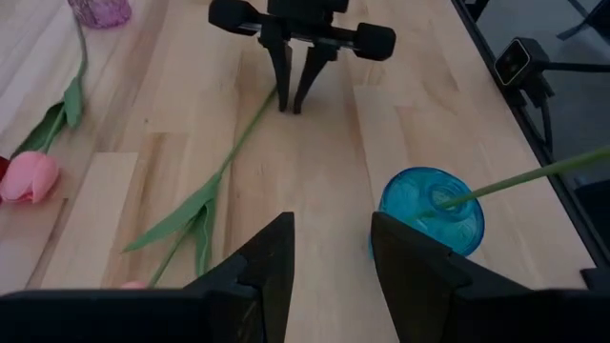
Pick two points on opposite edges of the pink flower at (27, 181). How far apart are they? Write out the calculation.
Physical size ≈ 4.5 cm
Endpoints: (19, 201), (41, 153)
Apparent size = √((41 - 19)² + (201 - 153)²) = 53 px
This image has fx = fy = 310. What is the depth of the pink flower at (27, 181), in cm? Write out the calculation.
Distance = focal length · physical size / apparent size = 310 · 4.5 / 53 = 26.3 cm
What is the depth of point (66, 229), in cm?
26.5
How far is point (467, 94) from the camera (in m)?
0.392
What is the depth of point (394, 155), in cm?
33.2
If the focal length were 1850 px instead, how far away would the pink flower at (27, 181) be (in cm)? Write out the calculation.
Distance = focal length · physical size / apparent size = 1850 · 4.5 / 53 = 157.1 cm
